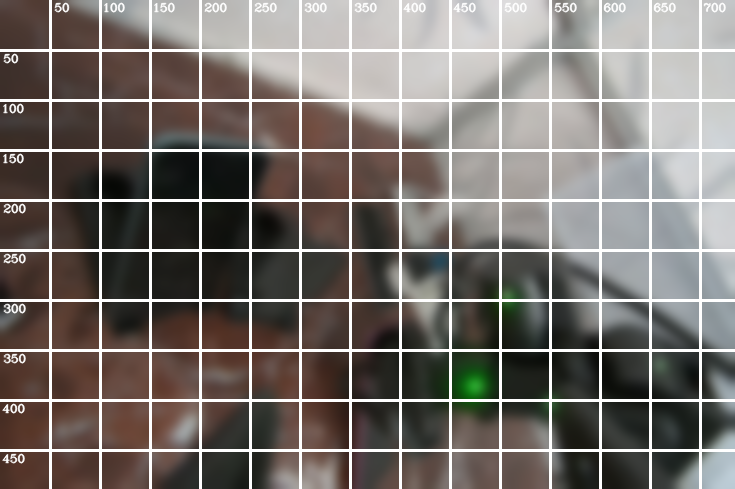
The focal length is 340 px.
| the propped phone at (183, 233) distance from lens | 22.7cm. |
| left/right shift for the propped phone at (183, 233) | Left by 15.2cm. |
